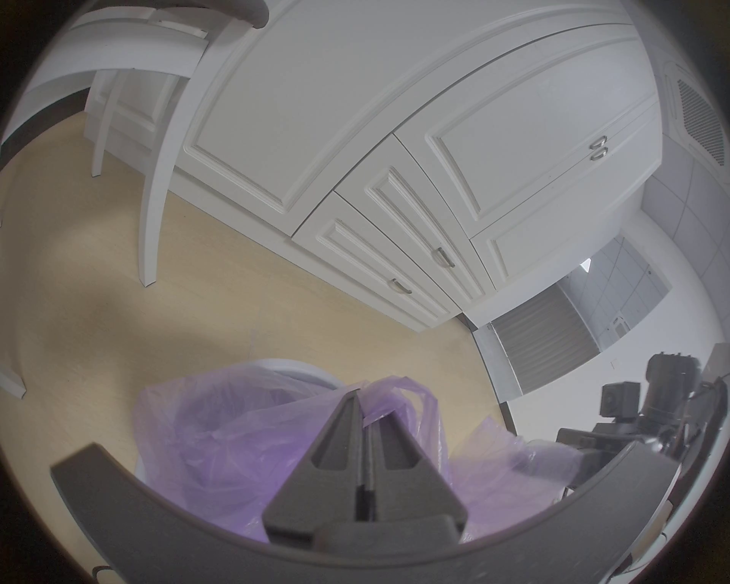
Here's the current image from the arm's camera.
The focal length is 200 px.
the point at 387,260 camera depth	61 cm
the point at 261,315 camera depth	42 cm
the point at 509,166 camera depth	39 cm
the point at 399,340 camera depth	85 cm
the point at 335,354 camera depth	53 cm
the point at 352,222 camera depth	50 cm
